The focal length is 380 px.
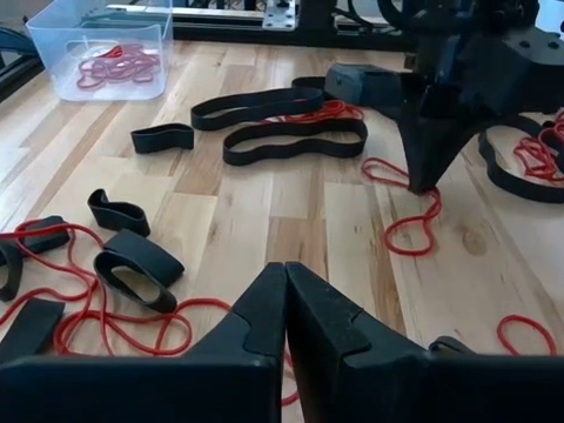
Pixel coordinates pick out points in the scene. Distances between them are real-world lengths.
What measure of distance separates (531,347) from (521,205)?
0.142 meters

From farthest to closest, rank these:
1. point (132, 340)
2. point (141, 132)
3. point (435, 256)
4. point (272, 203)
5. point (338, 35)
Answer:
point (338, 35), point (141, 132), point (272, 203), point (435, 256), point (132, 340)

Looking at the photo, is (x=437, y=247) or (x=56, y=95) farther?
(x=56, y=95)

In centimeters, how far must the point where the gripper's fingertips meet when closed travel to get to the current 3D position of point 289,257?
15.8

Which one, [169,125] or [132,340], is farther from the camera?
[169,125]

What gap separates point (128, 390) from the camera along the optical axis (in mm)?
34

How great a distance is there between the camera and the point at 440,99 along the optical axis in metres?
0.272

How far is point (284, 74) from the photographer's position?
1.666 ft

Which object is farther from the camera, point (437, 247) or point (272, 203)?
point (272, 203)

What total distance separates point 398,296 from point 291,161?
0.161 metres

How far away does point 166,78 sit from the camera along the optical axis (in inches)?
17.03

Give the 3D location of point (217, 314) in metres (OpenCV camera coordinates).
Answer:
(-0.039, 0.062, 0.228)

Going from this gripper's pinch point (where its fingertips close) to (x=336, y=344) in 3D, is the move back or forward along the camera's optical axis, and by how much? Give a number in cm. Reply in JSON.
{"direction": "back", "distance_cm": 4.7}

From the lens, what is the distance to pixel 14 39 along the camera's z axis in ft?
1.500

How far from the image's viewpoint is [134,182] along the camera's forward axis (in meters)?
0.317

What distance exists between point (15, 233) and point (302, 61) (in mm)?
435

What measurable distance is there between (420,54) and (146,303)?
25.1 cm

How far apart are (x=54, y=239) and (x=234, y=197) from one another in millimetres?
136

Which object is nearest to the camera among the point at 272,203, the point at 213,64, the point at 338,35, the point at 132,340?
the point at 132,340

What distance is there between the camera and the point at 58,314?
0.205 meters

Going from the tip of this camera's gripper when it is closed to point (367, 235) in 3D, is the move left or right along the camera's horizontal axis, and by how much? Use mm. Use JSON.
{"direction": "right", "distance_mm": 61}

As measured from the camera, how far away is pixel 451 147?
11.92 inches

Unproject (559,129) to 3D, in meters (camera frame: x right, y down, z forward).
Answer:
(0.273, -0.080, 0.394)

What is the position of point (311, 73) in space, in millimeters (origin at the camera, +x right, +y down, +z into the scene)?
(39, -185, 516)

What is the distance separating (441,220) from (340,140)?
0.428 feet

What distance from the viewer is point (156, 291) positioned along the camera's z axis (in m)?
0.234

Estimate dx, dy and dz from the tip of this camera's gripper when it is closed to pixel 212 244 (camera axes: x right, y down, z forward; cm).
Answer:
(-5.2, 0.4, 16.0)
